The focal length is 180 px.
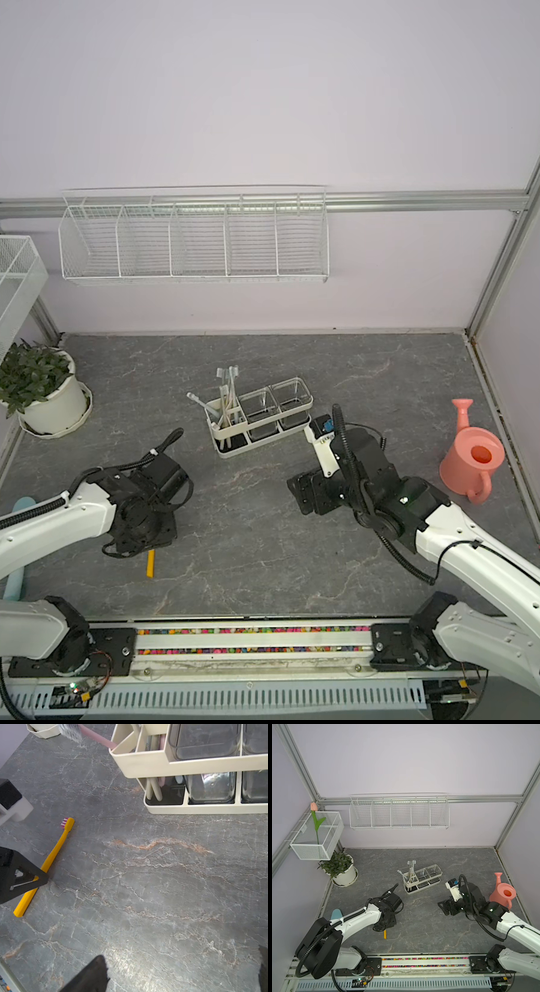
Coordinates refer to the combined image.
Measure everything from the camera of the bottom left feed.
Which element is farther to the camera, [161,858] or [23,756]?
[23,756]

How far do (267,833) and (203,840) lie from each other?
0.090m

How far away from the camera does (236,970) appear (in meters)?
0.188

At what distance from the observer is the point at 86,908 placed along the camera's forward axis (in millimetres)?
315

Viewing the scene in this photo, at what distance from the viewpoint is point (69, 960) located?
0.297 meters

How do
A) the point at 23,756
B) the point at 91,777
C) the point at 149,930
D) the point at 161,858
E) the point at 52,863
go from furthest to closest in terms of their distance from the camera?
the point at 23,756 → the point at 91,777 → the point at 52,863 → the point at 161,858 → the point at 149,930

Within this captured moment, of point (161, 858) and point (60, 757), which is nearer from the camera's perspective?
point (161, 858)

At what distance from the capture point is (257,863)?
21.2cm

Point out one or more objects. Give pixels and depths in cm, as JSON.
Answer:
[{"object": "toothbrush holder", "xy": [218, 765], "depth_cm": 18.5}]

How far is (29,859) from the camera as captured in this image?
0.412m

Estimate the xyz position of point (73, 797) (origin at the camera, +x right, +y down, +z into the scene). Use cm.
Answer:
(-11.5, -11.4, 42.0)

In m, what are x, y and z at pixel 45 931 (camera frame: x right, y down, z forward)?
(-0.133, 0.110, 0.335)

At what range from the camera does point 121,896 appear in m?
0.292

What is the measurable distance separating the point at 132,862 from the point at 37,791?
0.305 m

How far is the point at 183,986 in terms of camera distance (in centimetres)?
21.1

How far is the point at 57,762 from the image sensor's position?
48.7 cm

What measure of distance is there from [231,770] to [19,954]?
39.8 cm

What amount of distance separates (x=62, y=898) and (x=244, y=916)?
0.285 meters
